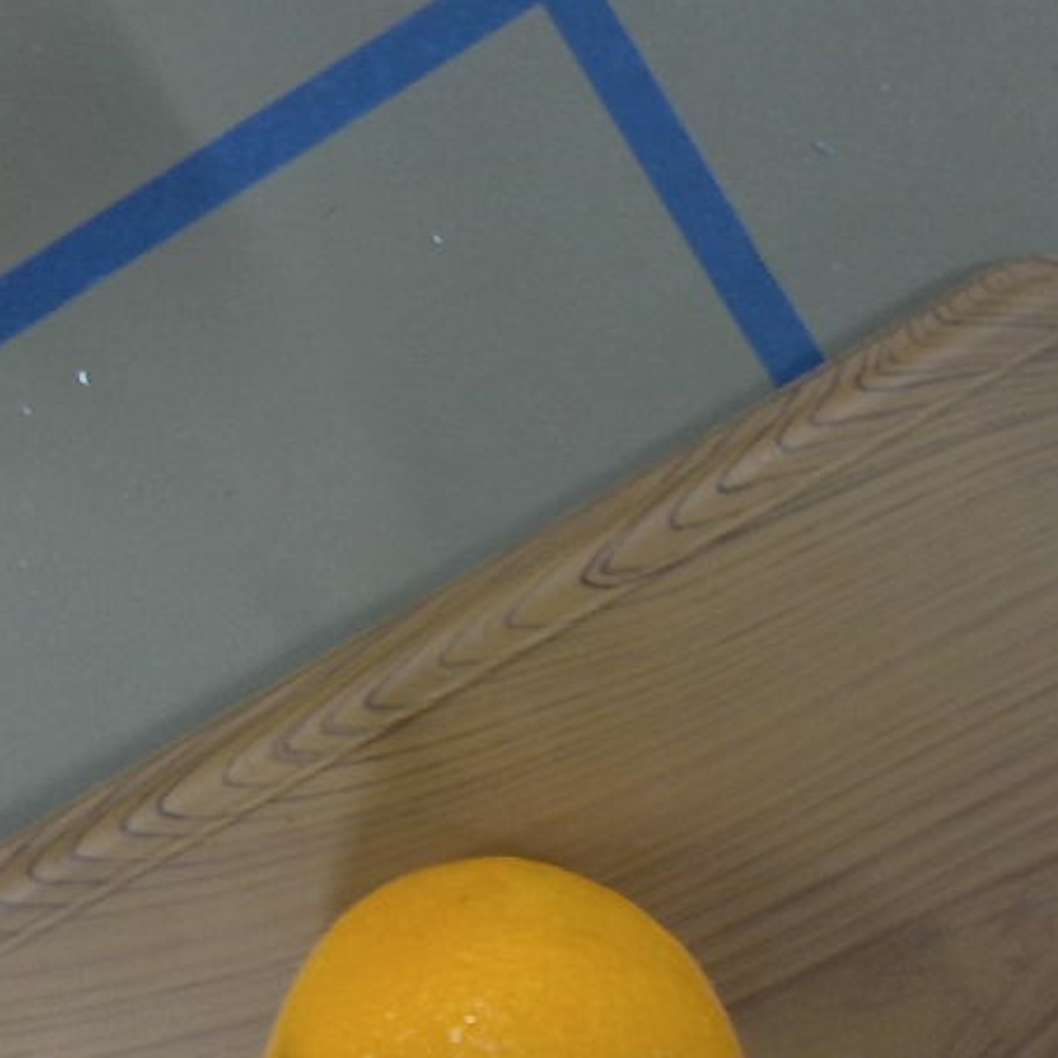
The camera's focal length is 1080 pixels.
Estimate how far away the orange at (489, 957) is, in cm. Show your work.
Real size ≈ 5.3 cm
Endpoints: (309, 957), (690, 957)
Apparent size = 690 - 309 = 381 px
Depth = focal length × real size / apparent size = 1080 × 5.3 / 381 = 15.0 cm
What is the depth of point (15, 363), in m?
0.19
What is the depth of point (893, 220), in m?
0.19
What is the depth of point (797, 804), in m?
0.18
